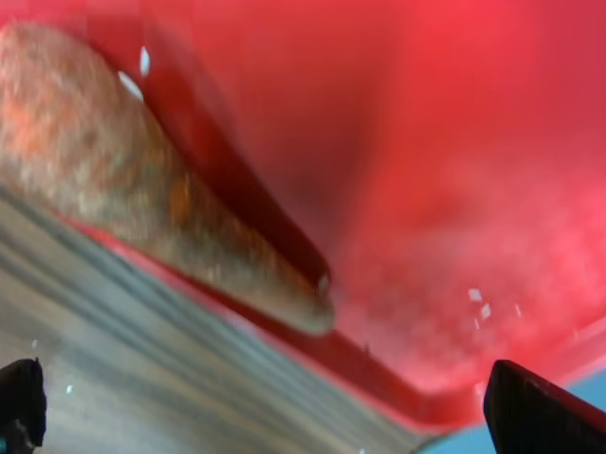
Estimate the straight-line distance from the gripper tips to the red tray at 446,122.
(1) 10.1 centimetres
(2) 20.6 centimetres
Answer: (1) 10.1 centimetres
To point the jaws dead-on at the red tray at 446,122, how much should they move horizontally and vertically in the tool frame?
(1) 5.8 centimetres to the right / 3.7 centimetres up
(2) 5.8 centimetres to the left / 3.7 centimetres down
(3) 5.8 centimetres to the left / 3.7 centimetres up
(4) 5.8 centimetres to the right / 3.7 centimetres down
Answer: (1) 5.8 centimetres to the right / 3.7 centimetres up
